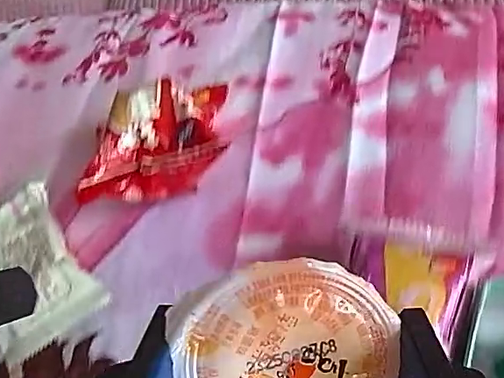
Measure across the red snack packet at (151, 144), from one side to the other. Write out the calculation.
Physical span ~ 5.0 cm
Edge pixels: (151, 85), (151, 200)
Span in pixels = 200 - 85 = 115 px
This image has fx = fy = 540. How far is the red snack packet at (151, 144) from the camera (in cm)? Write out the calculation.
Distance from the camera = focal length * physical span / span in pixels = 540 * 5.0 / 115 = 23.5 cm
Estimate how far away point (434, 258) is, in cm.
18.7
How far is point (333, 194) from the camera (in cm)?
23.7
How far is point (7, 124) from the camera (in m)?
0.291
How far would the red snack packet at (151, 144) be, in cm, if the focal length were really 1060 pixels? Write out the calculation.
Distance from the camera = focal length * physical span / span in pixels = 1060 * 5.0 / 115 = 46.1 cm
